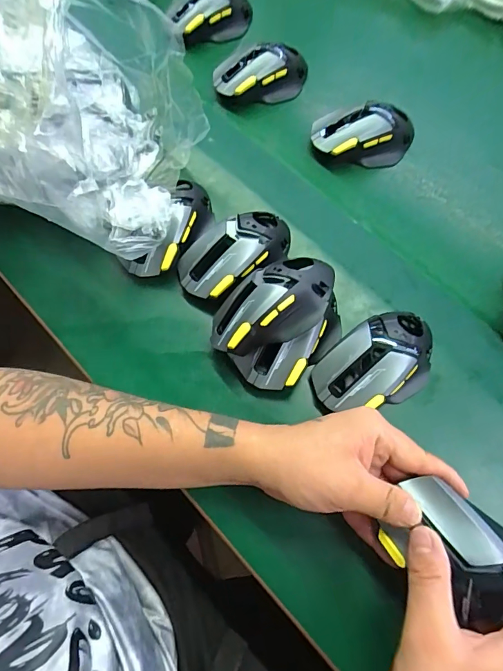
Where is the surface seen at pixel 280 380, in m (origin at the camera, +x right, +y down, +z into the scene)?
(0.025, 0.039, 0.357)

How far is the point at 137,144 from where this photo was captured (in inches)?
16.62

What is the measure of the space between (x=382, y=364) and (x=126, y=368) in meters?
0.226

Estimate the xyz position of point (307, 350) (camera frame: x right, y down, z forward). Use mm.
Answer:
(47, 12, 350)

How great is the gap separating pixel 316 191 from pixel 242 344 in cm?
21.1

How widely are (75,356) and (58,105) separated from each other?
212 millimetres

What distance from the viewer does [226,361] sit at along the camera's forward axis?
38.6cm

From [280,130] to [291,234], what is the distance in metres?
0.153

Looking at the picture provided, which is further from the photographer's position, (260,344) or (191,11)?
(191,11)

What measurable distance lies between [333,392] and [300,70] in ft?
1.240

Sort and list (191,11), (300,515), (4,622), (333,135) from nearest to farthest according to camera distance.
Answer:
(4,622), (300,515), (333,135), (191,11)

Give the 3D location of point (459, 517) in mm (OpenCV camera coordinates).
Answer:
(138, 121, 279)

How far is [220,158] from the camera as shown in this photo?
0.464 m

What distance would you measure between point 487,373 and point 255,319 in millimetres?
211

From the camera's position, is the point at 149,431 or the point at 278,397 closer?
the point at 149,431

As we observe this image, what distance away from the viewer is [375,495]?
0.913 feet

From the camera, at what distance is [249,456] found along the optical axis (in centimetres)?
29.5

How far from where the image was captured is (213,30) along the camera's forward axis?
0.513 meters

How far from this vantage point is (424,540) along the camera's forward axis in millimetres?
270

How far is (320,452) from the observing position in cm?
28.4

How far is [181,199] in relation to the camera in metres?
0.400

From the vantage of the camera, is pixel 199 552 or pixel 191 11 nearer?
pixel 199 552

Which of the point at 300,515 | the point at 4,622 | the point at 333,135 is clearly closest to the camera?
the point at 4,622
